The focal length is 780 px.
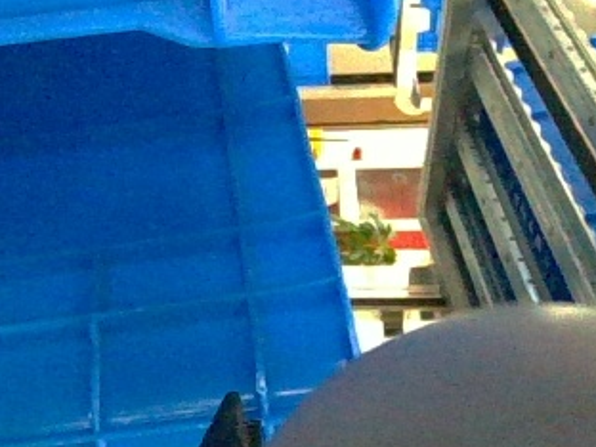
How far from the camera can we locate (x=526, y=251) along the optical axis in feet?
3.493

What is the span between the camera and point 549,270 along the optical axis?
1.014m

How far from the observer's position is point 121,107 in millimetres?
308

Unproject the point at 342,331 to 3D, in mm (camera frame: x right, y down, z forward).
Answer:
(13, 33, 237)

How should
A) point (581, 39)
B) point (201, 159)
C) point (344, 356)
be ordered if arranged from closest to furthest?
point (344, 356) → point (201, 159) → point (581, 39)

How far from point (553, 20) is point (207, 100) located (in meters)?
0.674

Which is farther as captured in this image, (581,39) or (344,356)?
(581,39)

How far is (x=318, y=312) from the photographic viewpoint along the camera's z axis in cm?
23.9

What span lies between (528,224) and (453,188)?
0.924ft

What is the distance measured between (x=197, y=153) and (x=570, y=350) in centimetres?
22.6

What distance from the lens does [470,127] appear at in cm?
121.2

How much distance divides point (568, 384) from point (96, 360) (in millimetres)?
183

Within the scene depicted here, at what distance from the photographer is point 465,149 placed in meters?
1.207

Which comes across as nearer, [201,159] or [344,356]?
[344,356]

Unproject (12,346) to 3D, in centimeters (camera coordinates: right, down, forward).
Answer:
(-8.9, 3.8, 23.2)

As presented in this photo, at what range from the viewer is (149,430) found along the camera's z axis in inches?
8.80

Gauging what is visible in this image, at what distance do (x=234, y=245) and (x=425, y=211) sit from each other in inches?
44.95

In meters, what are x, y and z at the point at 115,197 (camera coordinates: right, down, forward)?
(-0.065, -0.009, 0.271)

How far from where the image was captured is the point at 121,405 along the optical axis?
0.734 ft

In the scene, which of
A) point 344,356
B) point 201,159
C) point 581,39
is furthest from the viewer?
point 581,39

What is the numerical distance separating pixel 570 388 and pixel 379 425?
1.7 cm

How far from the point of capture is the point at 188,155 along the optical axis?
28.6 centimetres
